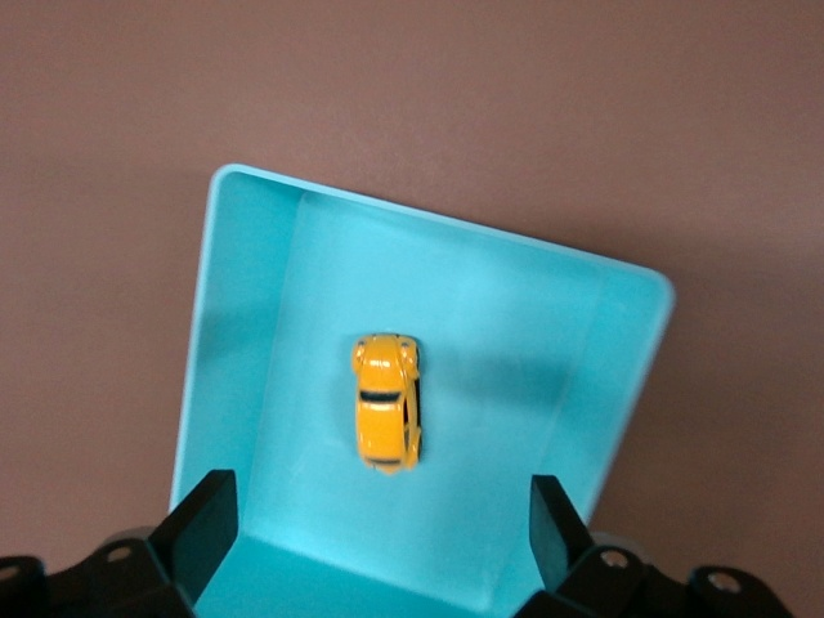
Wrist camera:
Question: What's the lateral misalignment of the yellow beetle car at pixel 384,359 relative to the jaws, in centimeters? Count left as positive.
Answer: +1.2

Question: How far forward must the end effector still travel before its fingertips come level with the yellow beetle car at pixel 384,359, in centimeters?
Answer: 18.5

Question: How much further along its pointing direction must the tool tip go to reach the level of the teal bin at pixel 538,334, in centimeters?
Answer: 19.4

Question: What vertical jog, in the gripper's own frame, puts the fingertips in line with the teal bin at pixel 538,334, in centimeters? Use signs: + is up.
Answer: +3.1

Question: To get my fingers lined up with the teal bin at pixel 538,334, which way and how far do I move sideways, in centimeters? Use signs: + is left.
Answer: -9.7

